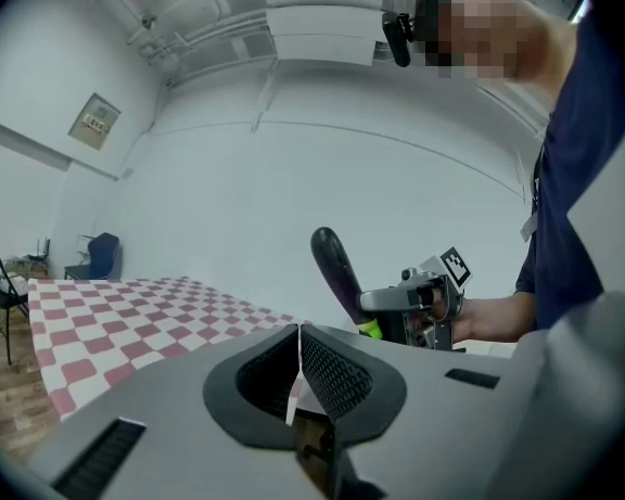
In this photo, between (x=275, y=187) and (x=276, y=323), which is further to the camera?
(x=275, y=187)

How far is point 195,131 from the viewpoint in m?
1.161

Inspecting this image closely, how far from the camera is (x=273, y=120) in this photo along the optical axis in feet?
3.594

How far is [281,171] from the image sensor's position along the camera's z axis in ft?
3.461

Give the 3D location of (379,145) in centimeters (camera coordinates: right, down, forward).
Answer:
(49.6, -74.8, 102.5)

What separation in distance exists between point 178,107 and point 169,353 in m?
2.588

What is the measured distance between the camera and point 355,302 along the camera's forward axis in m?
0.196

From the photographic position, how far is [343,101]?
1.070 metres

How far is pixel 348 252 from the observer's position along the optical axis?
990 millimetres

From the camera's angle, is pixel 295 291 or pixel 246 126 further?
pixel 246 126

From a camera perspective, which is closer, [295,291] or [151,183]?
[295,291]

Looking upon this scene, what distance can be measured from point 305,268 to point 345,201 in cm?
49.7

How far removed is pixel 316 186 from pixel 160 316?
3.580 ft

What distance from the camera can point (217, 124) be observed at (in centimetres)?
114.2

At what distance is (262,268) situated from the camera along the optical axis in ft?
3.346

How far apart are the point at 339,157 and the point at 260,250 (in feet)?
2.717

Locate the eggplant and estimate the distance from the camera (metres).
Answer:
(335,270), 0.199 metres

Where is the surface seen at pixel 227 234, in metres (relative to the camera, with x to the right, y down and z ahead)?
(-0.595, -0.104, 1.052)
